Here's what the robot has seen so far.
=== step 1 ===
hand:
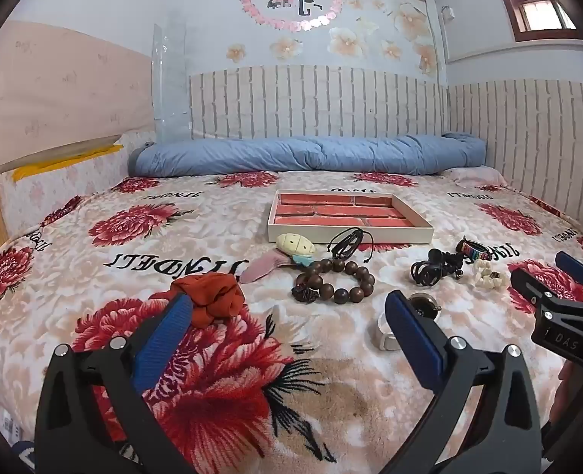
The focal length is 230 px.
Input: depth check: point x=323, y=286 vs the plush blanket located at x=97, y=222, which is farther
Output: the plush blanket located at x=97, y=222
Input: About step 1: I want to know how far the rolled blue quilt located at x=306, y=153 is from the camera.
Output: 40.4 inches
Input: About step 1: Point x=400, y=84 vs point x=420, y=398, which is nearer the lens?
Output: point x=420, y=398
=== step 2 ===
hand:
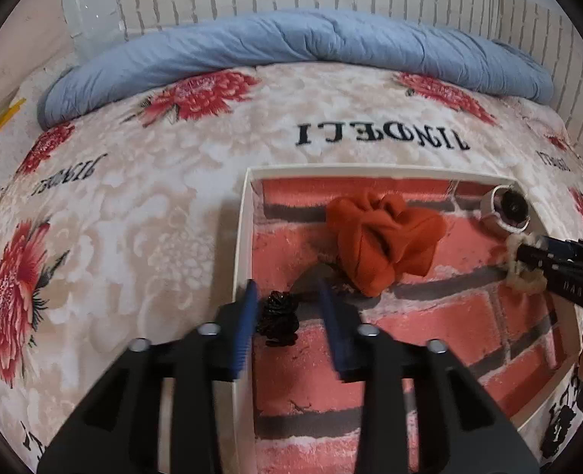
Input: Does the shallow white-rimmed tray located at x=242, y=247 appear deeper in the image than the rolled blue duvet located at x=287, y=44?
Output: nope
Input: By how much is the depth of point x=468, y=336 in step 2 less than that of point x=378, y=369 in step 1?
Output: 2.0 inches
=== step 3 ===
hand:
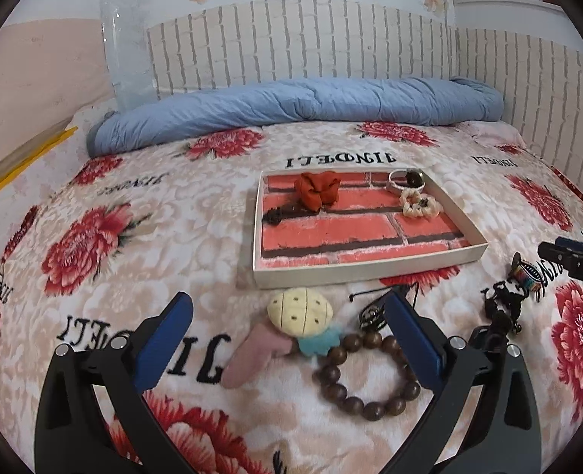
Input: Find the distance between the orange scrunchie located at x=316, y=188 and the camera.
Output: 13.6 inches
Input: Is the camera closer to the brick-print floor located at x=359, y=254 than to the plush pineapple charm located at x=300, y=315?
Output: nope
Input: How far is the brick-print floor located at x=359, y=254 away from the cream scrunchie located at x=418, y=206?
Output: 5.9 inches
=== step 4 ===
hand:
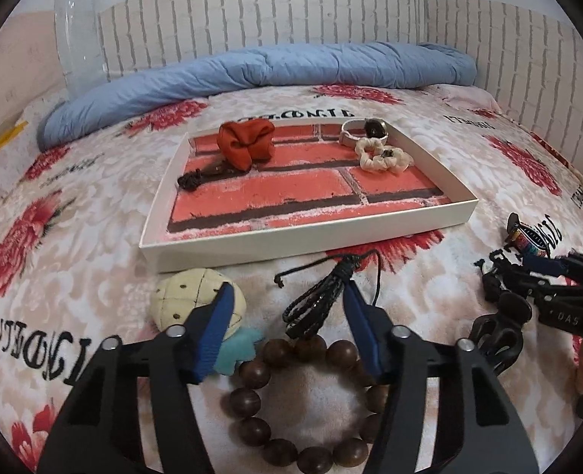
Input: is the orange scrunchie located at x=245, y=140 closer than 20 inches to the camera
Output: yep
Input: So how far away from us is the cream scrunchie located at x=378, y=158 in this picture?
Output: 10.7 inches
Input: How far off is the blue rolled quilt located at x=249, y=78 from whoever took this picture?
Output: 24.9 inches
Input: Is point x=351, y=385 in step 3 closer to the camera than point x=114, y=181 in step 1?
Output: yep
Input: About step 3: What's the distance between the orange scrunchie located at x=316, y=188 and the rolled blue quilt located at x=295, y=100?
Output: 22.6 inches
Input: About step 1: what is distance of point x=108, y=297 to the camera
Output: 10.0 inches
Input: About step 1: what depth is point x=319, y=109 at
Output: 51.6 inches
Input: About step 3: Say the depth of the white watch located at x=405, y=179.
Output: 17.4 inches
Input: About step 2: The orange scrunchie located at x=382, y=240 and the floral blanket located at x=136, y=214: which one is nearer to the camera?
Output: the orange scrunchie
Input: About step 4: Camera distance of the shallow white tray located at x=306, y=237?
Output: 6.9 inches
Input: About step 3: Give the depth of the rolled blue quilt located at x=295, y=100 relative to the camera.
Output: 29.1 inches
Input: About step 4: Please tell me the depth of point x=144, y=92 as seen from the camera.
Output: 21.9 inches
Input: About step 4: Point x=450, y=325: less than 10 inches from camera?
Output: yep
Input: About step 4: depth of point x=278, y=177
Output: 10.6 inches
